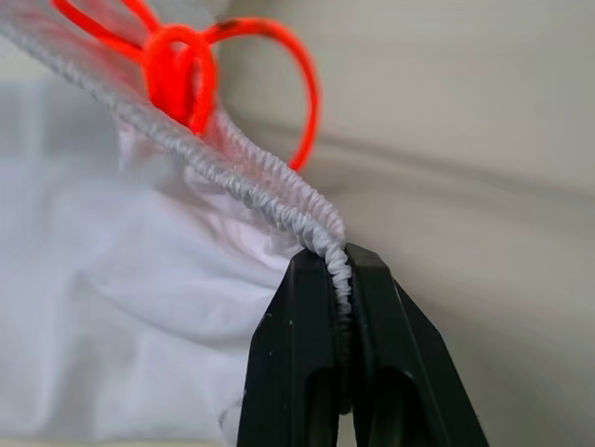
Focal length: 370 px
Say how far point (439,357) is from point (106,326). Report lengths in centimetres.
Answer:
10.5 centimetres.
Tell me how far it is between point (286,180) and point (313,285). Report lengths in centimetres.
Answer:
3.2 centimetres.
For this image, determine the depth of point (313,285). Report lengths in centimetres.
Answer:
6.9 centimetres.
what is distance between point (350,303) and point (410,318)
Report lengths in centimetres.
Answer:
1.2 centimetres.
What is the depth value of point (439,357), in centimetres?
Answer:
6.1 centimetres.
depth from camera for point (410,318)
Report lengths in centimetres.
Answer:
6.5 centimetres.
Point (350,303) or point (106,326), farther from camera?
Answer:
Point (106,326).
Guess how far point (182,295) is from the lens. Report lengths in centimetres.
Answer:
11.0 centimetres.
